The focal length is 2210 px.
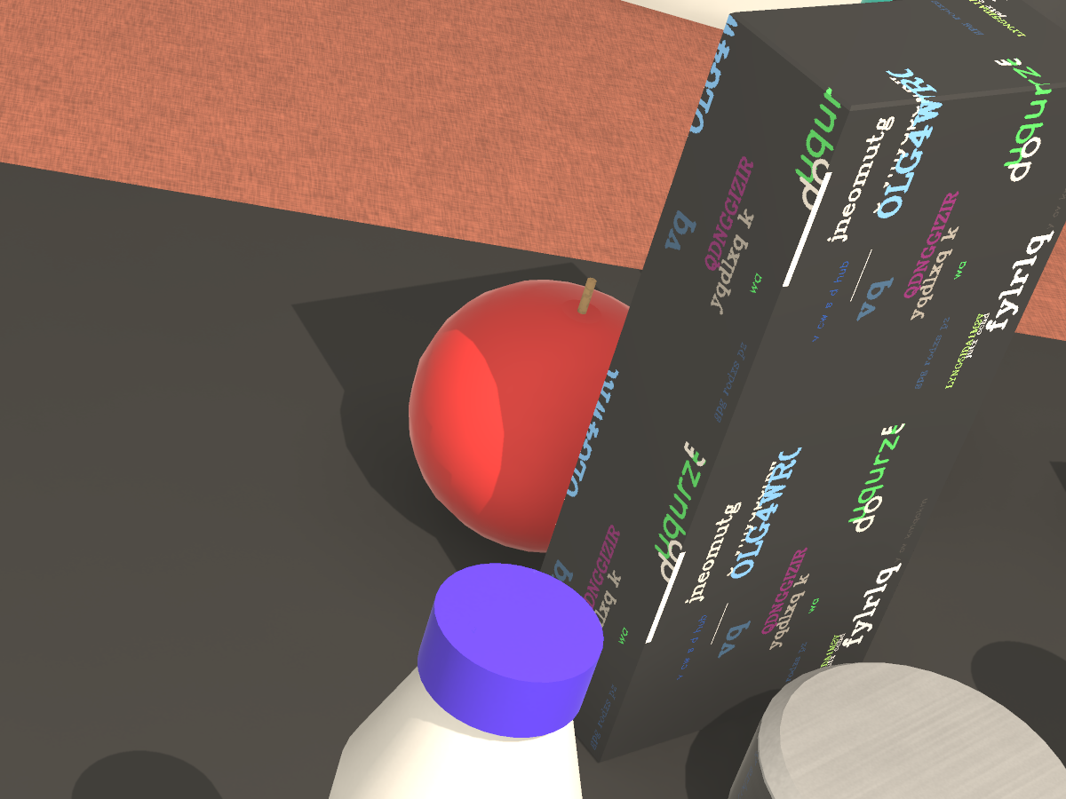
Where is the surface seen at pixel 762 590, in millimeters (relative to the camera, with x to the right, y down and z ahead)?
(57, 48, 550)

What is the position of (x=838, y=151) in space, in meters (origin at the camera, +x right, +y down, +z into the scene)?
(0.063, -0.051, 0.457)

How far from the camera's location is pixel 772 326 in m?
0.482

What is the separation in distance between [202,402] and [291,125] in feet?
6.466

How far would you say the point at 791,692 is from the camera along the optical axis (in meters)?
0.545

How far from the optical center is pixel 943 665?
0.626 meters

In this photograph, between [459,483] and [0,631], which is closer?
[0,631]

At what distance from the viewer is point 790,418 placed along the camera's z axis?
0.509m

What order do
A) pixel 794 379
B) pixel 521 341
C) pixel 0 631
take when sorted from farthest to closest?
pixel 521 341, pixel 0 631, pixel 794 379

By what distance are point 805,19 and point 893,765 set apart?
0.180 metres

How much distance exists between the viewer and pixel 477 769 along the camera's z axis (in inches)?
14.90

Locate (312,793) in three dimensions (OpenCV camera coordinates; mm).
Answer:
(-52, 93, 524)

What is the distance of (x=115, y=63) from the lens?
2.584 m

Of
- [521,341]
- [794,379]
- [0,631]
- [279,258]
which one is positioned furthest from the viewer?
[279,258]

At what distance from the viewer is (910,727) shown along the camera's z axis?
54.5 centimetres

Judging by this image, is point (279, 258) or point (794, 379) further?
point (279, 258)

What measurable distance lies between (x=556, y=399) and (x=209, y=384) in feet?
0.401

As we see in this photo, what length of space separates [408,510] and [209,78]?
81.22 inches

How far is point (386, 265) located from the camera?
2.368 ft

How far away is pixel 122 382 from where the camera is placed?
63.4cm

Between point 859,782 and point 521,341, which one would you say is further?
point 521,341

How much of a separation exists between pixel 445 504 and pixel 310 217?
0.545 feet

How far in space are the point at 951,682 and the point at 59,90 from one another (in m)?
2.083
